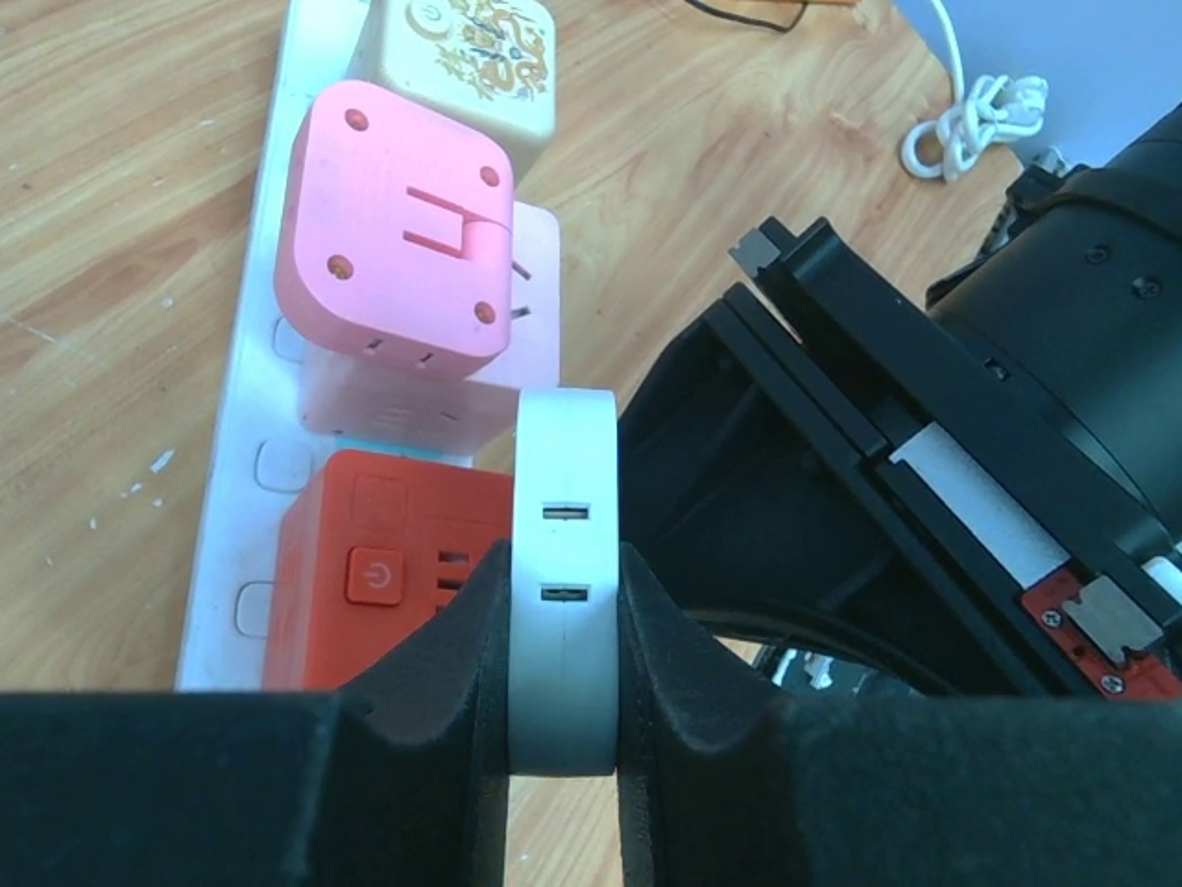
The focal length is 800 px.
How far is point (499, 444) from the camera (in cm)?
29.3
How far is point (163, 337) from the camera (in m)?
0.257
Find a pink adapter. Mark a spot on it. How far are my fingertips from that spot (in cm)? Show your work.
Where the fingertips would meet: pixel (568, 551), depth ≈ 14.9 cm
Pink adapter: pixel (392, 263), depth ≈ 18.0 cm
Ahead = object depth - fingertip depth = 18.0 - 14.9 = 3.1 cm
Right of the fingertips ≈ -4.0 cm
Down from the fingertips ≈ -6.1 cm
Straight-line distance = sqrt(ahead^2 + right^2 + down^2) = sqrt(3.1^2 + (-4.0)^2 + (-6.1)^2) = 7.9 cm
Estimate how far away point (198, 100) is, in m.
0.288
